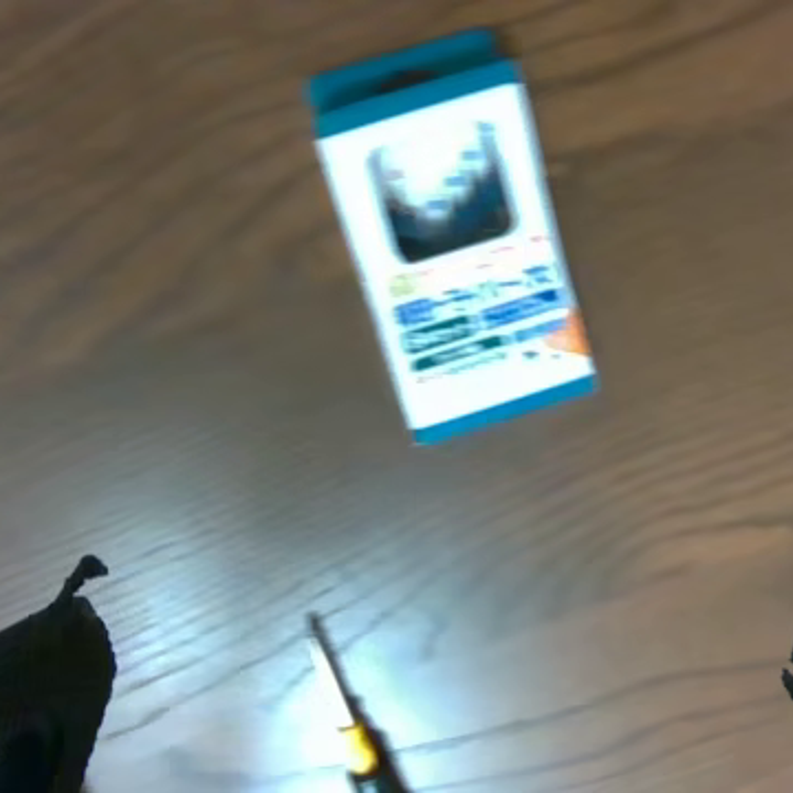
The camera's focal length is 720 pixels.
Can the hand, opened 10 centimetres, get around the box? (yes/no)

yes

how long the box in real life
In centimetres, please. No need to be exact. Tell me briefly.

Somewhere around 15 centimetres.

